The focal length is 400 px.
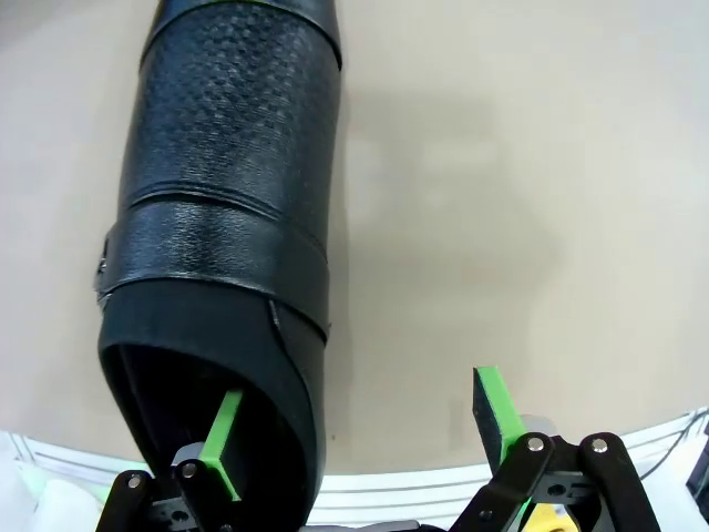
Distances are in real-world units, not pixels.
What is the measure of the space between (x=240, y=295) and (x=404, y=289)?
0.336 ft

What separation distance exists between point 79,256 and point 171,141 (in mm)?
123

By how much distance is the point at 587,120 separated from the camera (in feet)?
0.536

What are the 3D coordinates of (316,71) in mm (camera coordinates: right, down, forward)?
(-15, -69, 124)

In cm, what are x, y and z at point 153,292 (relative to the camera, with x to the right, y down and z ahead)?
(-5.3, 0.4, 9.4)

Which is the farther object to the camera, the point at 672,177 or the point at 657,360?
the point at 657,360

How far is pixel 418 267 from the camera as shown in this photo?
0.608ft

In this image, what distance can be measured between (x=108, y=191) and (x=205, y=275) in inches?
4.68

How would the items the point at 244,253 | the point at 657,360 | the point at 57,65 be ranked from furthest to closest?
1. the point at 657,360
2. the point at 57,65
3. the point at 244,253

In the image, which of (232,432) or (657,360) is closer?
(232,432)

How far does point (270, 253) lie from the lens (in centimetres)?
10.8

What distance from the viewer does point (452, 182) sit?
0.173m

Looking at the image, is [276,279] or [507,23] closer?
[276,279]

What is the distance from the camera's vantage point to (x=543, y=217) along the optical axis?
179mm

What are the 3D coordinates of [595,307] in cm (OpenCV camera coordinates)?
(12.9, 1.8, 19.5)

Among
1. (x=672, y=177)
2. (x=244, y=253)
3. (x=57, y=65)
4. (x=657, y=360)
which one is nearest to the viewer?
(x=244, y=253)

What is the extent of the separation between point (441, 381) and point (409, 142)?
0.401 feet

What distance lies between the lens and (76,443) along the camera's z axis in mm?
222

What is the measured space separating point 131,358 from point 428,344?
0.137m

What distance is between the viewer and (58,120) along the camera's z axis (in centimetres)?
15.6

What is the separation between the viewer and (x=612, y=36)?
148 millimetres

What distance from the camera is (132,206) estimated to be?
10.5 cm

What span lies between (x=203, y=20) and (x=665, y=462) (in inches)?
25.78
